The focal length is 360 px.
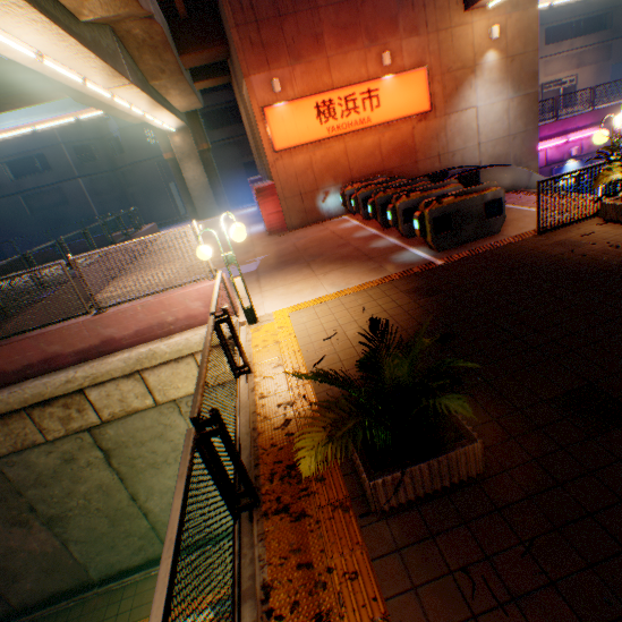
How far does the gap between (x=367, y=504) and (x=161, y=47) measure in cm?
1583

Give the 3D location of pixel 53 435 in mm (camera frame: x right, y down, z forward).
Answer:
(-5648, 2741, 8279)

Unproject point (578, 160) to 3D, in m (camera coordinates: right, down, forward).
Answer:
(16.36, -9.22, 21.36)

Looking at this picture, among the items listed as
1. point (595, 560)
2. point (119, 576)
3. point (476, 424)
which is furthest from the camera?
point (119, 576)

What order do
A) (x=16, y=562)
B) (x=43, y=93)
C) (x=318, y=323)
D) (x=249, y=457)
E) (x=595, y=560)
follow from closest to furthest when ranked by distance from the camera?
(x=595, y=560), (x=249, y=457), (x=318, y=323), (x=16, y=562), (x=43, y=93)

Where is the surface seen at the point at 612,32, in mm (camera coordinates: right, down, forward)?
(33586, -31039, 38627)

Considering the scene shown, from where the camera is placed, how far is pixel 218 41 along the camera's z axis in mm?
15694

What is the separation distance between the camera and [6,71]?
14.9 m

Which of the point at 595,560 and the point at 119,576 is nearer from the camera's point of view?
the point at 595,560

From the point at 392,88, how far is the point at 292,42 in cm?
413

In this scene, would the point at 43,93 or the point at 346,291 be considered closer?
the point at 346,291

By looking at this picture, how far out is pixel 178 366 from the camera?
8203mm

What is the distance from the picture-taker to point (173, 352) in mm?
7891

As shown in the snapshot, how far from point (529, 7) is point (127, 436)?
20688 millimetres

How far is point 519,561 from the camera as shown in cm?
257

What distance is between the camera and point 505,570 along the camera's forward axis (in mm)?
2548

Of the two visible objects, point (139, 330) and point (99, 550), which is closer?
point (139, 330)

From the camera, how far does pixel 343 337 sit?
618 centimetres

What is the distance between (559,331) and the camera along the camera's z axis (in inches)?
188

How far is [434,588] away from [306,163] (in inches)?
577

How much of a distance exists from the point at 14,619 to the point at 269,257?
472 inches

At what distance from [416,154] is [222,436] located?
1545 centimetres

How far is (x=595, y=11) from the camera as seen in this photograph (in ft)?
123
